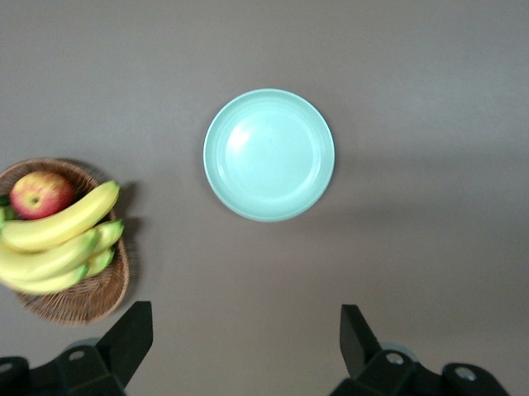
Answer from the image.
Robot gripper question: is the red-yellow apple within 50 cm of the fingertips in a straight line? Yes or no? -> yes
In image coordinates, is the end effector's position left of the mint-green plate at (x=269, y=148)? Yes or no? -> yes
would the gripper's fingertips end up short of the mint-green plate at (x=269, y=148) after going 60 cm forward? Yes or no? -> no
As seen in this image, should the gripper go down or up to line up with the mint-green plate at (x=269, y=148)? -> up
